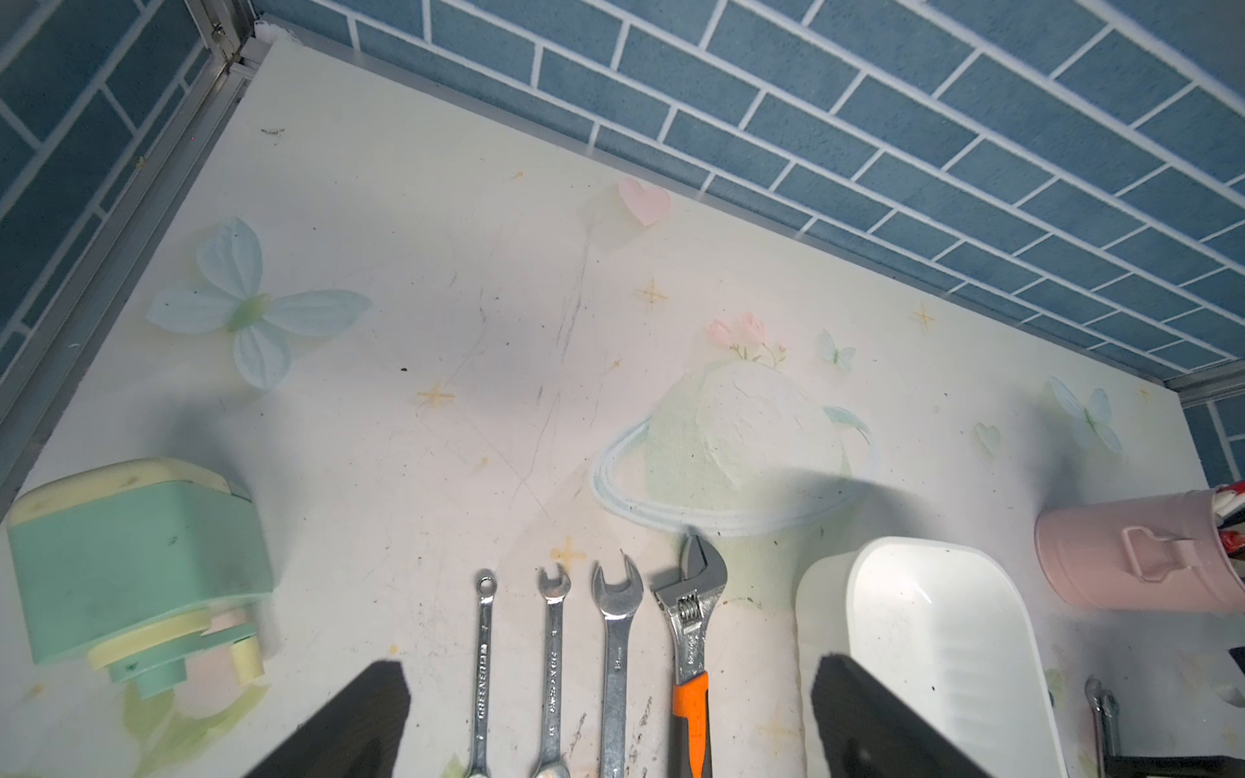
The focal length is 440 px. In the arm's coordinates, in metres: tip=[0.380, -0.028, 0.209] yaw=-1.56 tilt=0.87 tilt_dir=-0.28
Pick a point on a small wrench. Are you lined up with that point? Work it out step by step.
Small wrench: at (486, 585)
Where the gripper would land if lowered vertically: (507, 613)
Offset right in the picture ≈ -0.014 m
Offset up in the picture ≈ 0.015 m
Picture right, in the arm's axes = (cos(yaw), sin(yaw)) = (cos(-1.56), sin(-1.56)) = (0.011, -1.000)
Picture up, in the arm's axes = (-sin(yaw), cos(yaw)) = (1.000, 0.011)
Move = offset right × picture right + offset up × picture up = -0.014 × (0.011, -1.000) + 0.015 × (1.000, 0.011) = (0.015, 0.014) m
Target = tip + move = (0.380, -0.028) + (0.015, 0.014) = (0.395, -0.014) m
Length of the move = √(0.015² + 0.014²) = 0.021 m
Lined up (within 0.02 m)? 0.021 ≥ 0.02, so no
